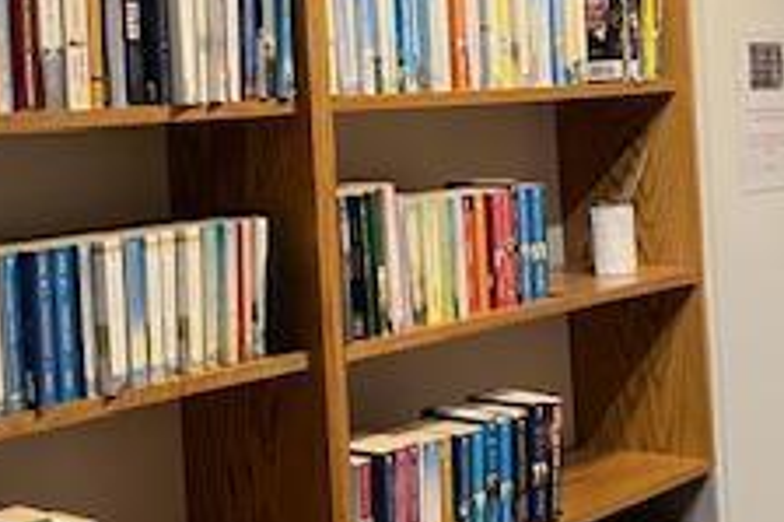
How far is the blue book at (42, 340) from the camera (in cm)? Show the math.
Edge pixels: (37, 250), (48, 405)
Real span ≈ 17.0 cm
Span in pixels = √((48 - 37)² + (405 - 250)²) = 155 px
Focal length ≈ 1620 px
Depth = focal length · real span / span in pixels = 1620 · 17.0 / 155 = 177.7 cm
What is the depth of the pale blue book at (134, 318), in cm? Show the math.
Edge pixels: (135, 232), (138, 386)
Real span ≈ 17.7 cm
Span in pixels = √((138 - 135)² + (386 - 232)²) = 154 px
Depth = focal length · real span / span in pixels = 1620 · 17.7 / 154 = 186.2 cm
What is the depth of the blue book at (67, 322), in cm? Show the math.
Edge pixels: (64, 243), (73, 402)
Real span ≈ 17.6 cm
Span in pixels = √((73 - 64)² + (402 - 243)²) = 159 px
Depth = focal length · real span / span in pixels = 1620 · 17.6 / 159 = 179.3 cm
